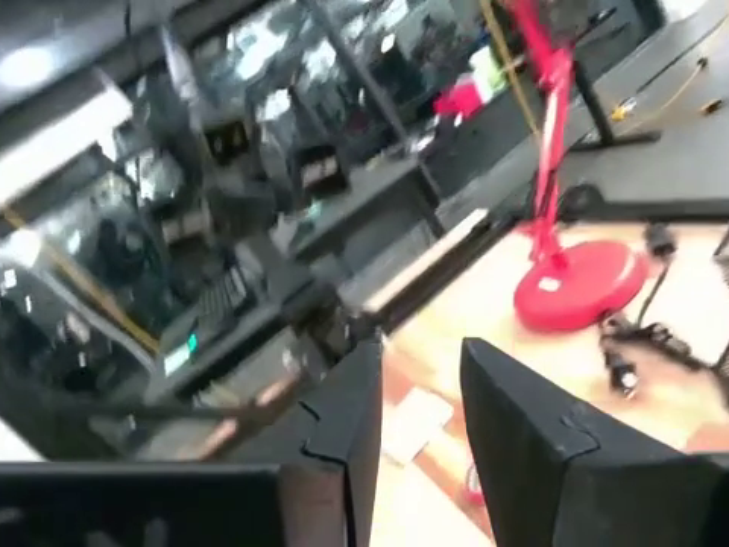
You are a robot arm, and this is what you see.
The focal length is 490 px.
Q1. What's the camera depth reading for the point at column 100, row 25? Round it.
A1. 3.1 meters

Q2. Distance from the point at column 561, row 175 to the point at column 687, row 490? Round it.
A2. 3.7 meters

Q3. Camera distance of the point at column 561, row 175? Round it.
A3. 3.4 meters

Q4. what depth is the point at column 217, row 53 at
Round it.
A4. 3.5 meters

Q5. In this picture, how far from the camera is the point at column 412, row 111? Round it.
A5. 3.9 meters

